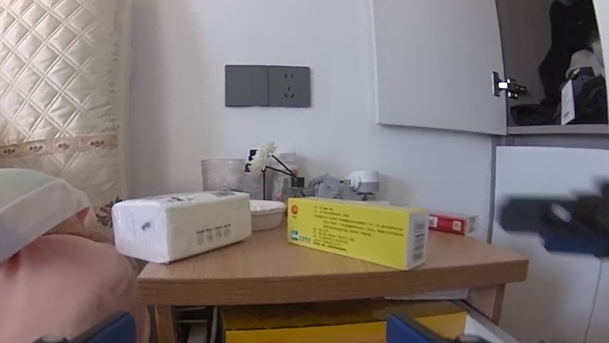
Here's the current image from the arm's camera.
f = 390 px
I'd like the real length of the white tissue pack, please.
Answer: Roughly 0.156 m
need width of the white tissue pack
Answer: Roughly 0.062 m
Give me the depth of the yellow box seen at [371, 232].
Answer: Roughly 0.355 m
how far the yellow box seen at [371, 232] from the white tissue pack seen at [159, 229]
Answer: Roughly 0.199 m
